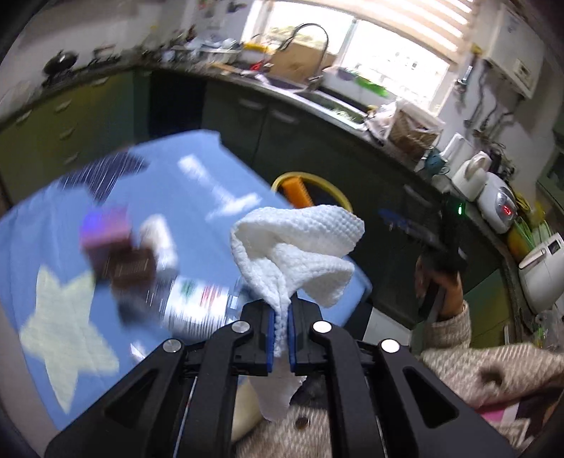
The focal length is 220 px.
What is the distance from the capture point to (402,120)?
67.5 centimetres

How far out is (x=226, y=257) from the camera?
0.329 m

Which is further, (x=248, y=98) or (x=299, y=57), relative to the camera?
(x=299, y=57)

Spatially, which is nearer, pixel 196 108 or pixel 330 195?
pixel 330 195

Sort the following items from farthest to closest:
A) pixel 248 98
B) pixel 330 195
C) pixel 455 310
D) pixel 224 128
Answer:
pixel 224 128 → pixel 248 98 → pixel 330 195 → pixel 455 310

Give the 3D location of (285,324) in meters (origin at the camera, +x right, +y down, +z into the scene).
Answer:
(0.002, 0.046, 0.100)

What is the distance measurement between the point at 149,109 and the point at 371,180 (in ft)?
4.982

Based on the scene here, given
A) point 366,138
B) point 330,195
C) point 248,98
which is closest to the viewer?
point 330,195

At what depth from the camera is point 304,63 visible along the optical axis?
105.3 cm

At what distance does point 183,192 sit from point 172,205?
0.129 feet

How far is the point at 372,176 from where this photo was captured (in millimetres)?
779

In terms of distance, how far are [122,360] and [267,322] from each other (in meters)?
0.242

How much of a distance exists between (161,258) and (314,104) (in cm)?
86.4

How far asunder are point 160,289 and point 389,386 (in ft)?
0.796

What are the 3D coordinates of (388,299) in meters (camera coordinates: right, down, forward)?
(0.612, 0.402, 1.111)

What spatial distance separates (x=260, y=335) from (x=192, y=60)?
1.629m

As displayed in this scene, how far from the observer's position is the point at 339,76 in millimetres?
1040

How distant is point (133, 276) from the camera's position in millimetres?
186

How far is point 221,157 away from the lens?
494 mm

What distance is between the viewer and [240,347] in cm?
7.4

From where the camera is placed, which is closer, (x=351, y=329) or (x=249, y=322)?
(x=249, y=322)

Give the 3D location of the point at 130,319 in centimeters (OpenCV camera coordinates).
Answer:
(-19.9, 11.7, 21.8)

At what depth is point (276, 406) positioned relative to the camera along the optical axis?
131 mm
